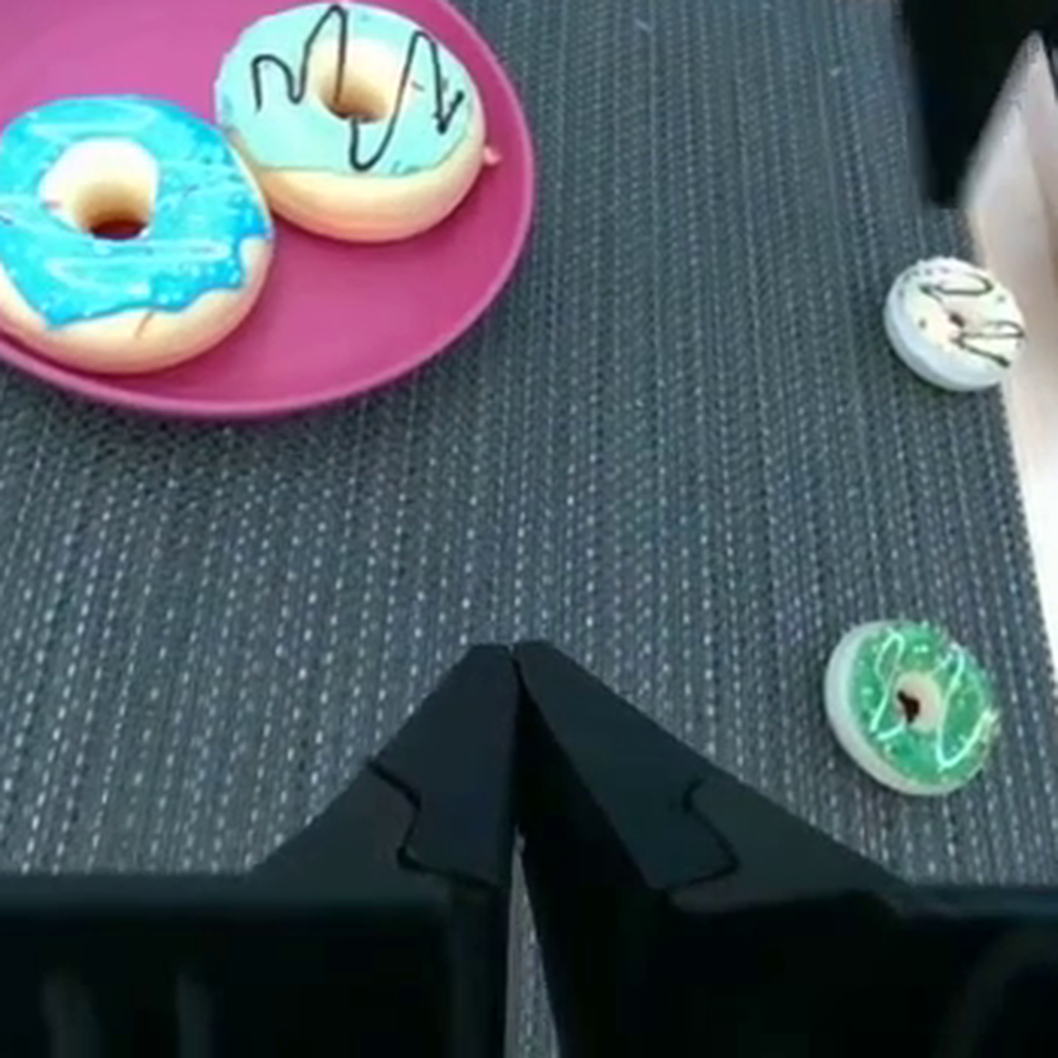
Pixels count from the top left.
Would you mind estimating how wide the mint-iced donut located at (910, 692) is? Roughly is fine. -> It's about 2 inches across.
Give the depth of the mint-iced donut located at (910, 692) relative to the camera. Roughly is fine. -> 11 inches, roughly.
